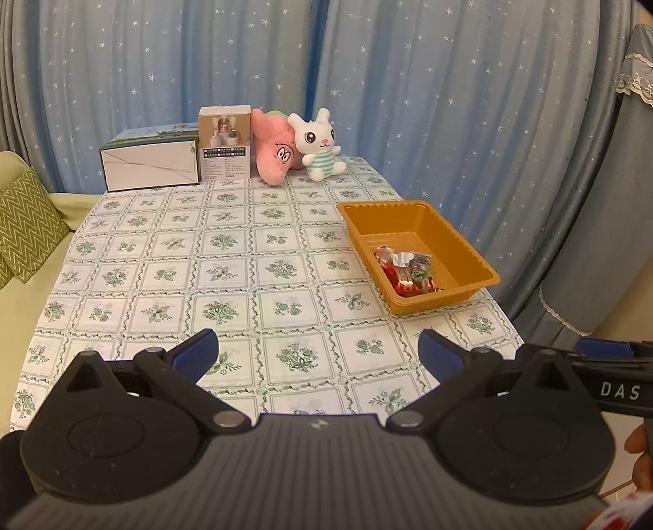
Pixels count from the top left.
Input: Would a 40 millimetres slot accommodate the pink plush located at <277, 153> widthwise? Write 1 for yes and 0 for no.
Output: 0
Input: Farther one, the orange container or the pink plush located at <277, 153>?
Output: The pink plush lies farther out.
